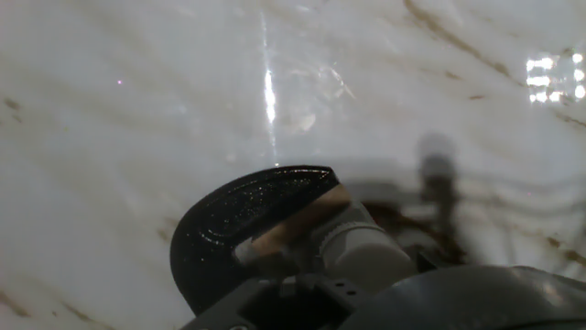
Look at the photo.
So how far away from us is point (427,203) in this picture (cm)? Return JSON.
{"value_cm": 31.2}
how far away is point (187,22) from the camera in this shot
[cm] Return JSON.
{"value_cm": 29.8}
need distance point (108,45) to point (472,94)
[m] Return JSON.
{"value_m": 0.267}
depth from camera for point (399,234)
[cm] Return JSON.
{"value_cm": 31.3}
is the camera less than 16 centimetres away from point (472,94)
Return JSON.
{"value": false}
